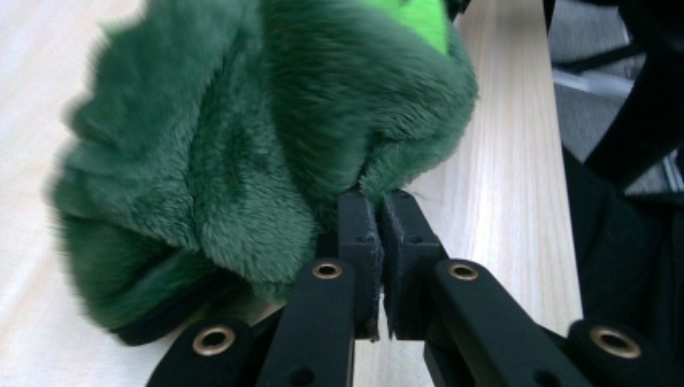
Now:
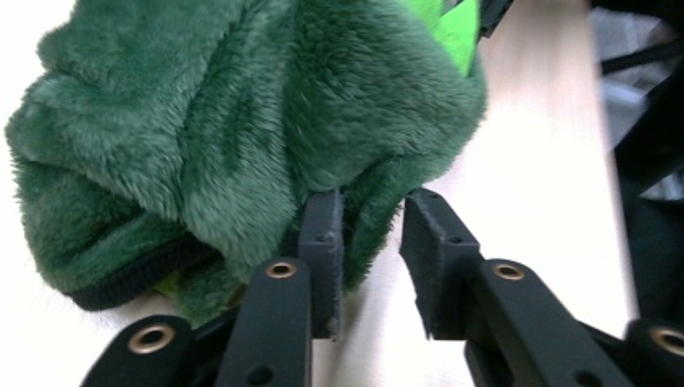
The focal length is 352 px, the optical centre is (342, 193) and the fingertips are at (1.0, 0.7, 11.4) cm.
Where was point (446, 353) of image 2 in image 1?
[406, 355]
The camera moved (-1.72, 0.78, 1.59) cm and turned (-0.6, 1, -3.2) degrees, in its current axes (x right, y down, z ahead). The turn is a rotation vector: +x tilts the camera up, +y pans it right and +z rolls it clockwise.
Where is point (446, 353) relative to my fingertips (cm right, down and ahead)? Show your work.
In image 1: (406, 355)
Lens distortion: small
With the camera's turn undone = (406, 355) rotated by (0.6, -1, 3.2) degrees = (390, 353)
Disparity in x = 390 - 446 = -56 px
Pixels from centre = 390 - 342 = 48 px
Depth = (focal length * move right - pixels from centre * move ahead) / disparity = (352 * (-1.72) - 48 * 1.59) / (-56) = (-605.44 - 76.32) / (-56) = -681.76 / (-56) = 12.2 cm
Right of the camera = (x - centre x) * depth / focal length = (446 - 342) * 12.2 / 352 = 3.6 cm
Down from the camera = (y - centre y) * depth / focal length = (353 - 193) * 12.2 / 352 = 5.5 cm
Offset = (right, down, depth) - fingertips = (3.6, 5.5, 12.2) - (1.0, 0.7, 11.4) = (2.6, 4.8, 0.8) cm
Would the fingertips close on that exact spot? no
